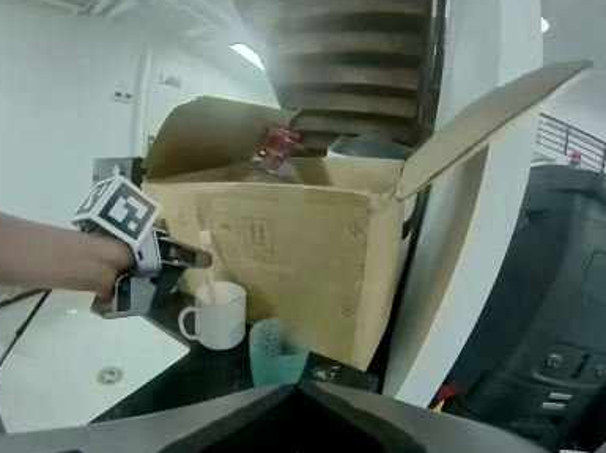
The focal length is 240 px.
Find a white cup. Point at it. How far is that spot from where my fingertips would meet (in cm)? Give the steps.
Where the fingertips would meet: at (283, 374), depth ≈ 10.7 cm
White cup: at (218, 318), depth ≈ 34.1 cm
Ahead = object depth − fingertip depth = 34.1 − 10.7 = 23.4 cm
Right of the fingertips ≈ -11.3 cm
Down from the fingertips ≈ 3.1 cm
Straight-line distance = √(ahead² + right² + down²) = √(23.4² + (-11.3)² + 3.1²) = 26.2 cm
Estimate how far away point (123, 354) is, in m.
0.344
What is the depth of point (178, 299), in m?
0.486
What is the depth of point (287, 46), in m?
1.420
